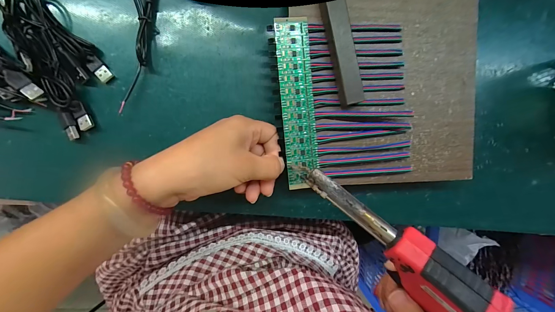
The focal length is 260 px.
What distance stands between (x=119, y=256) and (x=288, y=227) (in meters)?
0.237

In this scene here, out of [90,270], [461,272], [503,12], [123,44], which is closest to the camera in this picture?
[461,272]

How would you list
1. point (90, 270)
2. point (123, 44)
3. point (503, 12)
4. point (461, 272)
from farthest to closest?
point (503, 12), point (123, 44), point (90, 270), point (461, 272)

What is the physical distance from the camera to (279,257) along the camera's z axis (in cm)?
31.1

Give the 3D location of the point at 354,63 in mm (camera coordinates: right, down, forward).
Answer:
(73, -87, 240)

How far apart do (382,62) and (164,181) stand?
23.1 cm

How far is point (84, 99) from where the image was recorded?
9.86 inches

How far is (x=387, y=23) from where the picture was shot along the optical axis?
0.257 metres

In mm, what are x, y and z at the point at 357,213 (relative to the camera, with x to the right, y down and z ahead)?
(66, 48, 212)

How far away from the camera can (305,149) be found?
255mm

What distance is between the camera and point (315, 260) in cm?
36.1

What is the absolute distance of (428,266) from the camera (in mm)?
183

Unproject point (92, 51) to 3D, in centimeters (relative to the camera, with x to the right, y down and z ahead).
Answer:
(-18.0, -10.1, 24.7)

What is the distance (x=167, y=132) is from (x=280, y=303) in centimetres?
20.2

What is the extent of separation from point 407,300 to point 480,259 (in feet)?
3.194

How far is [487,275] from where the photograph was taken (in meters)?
0.933

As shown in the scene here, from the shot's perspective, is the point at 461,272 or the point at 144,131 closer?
the point at 461,272

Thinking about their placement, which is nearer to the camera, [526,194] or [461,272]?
[461,272]

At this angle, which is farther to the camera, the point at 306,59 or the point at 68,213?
the point at 306,59

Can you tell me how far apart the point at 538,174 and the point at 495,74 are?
0.468 feet

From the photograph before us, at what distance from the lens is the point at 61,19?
0.852 feet

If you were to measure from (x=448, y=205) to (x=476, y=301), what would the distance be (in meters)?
0.167

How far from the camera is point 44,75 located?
23.6 cm
